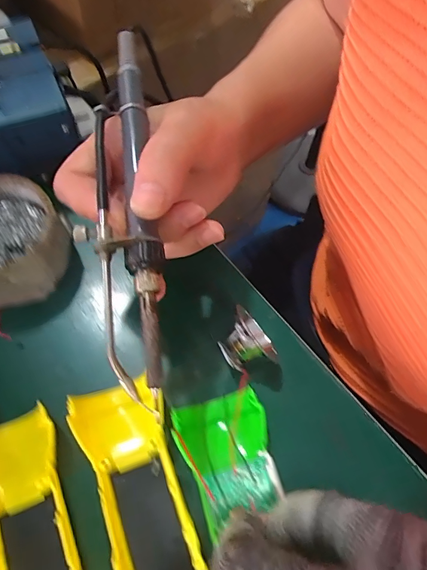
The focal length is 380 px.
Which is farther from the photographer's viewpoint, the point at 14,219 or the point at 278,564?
the point at 14,219

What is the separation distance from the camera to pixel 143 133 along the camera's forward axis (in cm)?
21.3

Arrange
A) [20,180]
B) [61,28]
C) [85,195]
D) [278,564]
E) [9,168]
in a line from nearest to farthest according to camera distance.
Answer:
[278,564], [85,195], [20,180], [9,168], [61,28]

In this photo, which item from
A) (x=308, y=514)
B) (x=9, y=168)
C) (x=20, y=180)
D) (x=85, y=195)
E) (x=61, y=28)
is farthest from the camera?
(x=61, y=28)

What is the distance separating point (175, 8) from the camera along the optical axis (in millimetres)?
530

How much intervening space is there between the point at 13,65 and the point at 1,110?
4.2 centimetres

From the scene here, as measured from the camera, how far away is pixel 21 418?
23.6cm

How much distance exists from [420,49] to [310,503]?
213mm

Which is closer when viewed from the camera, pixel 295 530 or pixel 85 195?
pixel 295 530

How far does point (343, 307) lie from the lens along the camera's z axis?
294 mm

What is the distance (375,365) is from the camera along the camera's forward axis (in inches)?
11.03

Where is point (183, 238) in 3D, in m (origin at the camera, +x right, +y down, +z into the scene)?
(-0.016, -0.026, 0.210)

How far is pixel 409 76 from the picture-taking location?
0.18 meters

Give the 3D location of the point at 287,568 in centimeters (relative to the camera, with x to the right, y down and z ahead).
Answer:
(2.6, 9.9, 13.1)

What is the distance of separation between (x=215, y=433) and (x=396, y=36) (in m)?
0.24

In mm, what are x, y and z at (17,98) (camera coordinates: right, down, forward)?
(-142, -135, 275)

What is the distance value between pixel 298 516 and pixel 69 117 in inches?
11.63

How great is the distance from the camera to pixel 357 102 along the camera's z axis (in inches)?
8.10

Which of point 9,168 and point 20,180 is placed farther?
point 9,168

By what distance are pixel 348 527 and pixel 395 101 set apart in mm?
193

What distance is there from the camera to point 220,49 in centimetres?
60.5

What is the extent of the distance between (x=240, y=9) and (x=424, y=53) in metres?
0.51

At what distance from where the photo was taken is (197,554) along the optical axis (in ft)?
0.65
